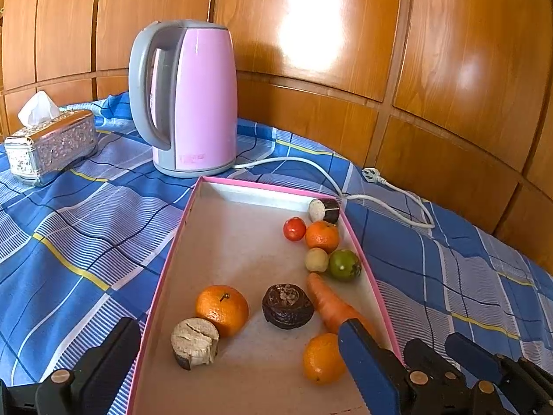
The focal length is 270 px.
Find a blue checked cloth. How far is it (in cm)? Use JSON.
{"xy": [37, 271], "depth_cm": 21.8}
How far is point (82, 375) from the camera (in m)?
0.07
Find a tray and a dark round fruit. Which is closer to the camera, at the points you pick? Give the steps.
Tray: at (254, 398), depth ≈ 16.2 cm
Dark round fruit: at (288, 307), depth ≈ 20.3 cm
Compare the depths: 16.2 < 20.3
Closer: tray
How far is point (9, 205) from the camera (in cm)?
31.8
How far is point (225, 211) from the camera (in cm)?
33.0
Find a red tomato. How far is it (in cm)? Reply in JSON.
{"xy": [293, 228], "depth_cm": 29.4}
